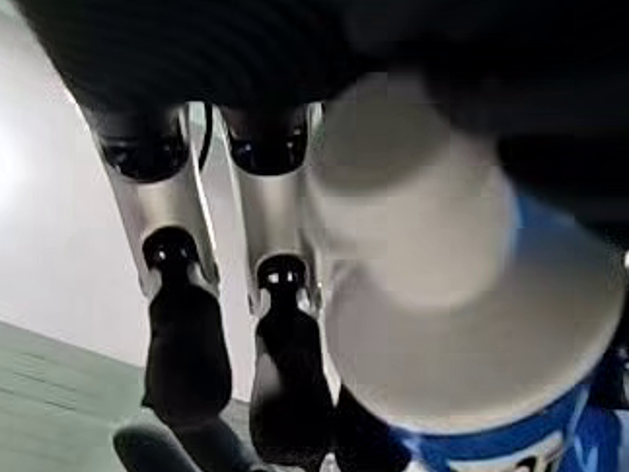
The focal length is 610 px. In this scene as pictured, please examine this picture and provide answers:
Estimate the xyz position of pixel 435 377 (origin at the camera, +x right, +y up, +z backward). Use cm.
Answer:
(1.8, -2.1, -8.7)

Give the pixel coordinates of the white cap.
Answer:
(452, 293)

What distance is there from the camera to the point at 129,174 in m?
0.117

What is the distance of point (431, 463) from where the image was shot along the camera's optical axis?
0.103m

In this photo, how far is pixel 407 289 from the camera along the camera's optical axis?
8.4 centimetres

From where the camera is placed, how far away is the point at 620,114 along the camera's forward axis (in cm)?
5.4

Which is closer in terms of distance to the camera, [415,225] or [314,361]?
[415,225]

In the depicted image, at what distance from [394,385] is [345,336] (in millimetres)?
11

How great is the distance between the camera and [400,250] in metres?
0.077

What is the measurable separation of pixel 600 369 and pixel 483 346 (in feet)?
0.118

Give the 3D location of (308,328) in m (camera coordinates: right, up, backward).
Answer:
(-0.001, -0.021, -0.135)

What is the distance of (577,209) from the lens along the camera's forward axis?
0.219 ft

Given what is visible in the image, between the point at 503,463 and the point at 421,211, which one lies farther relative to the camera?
the point at 503,463

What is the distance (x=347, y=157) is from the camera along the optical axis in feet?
0.246

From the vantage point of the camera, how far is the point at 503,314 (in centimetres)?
8.6

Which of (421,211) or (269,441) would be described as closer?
(421,211)
